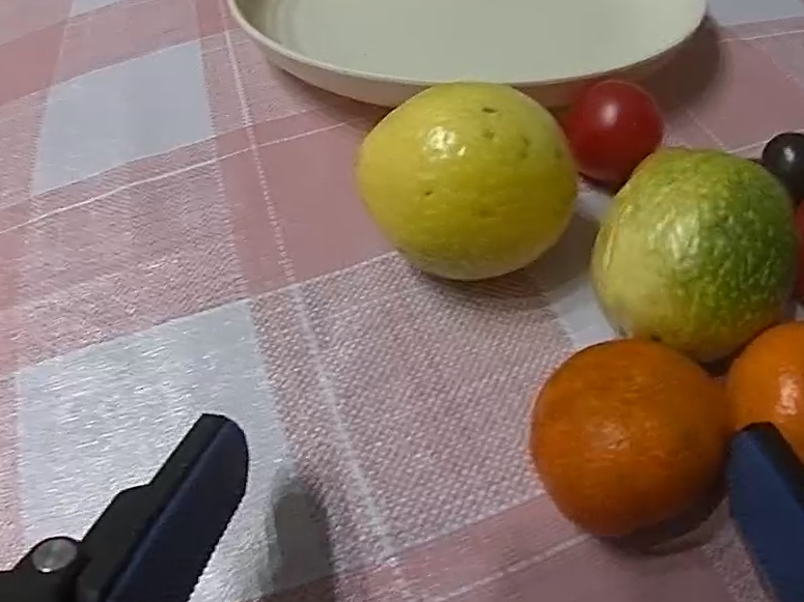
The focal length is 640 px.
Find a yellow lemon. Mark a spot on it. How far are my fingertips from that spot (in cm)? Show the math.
Where the fingertips would meet: at (482, 410), depth ~ 13.1 cm
Yellow lemon: at (469, 173), depth ~ 13.6 cm
Ahead = object depth - fingertip depth = 13.6 - 13.1 = 0.5 cm
Right of the fingertips ~ -0.3 cm
Down from the fingertips ~ -5.0 cm
Straight-line distance = sqrt(ahead**2 + right**2 + down**2) = sqrt(0.5**2 + (-0.3)**2 + (-5.0)**2) = 5.0 cm
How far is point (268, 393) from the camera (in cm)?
14.3
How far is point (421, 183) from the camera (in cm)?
13.7
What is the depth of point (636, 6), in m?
0.263
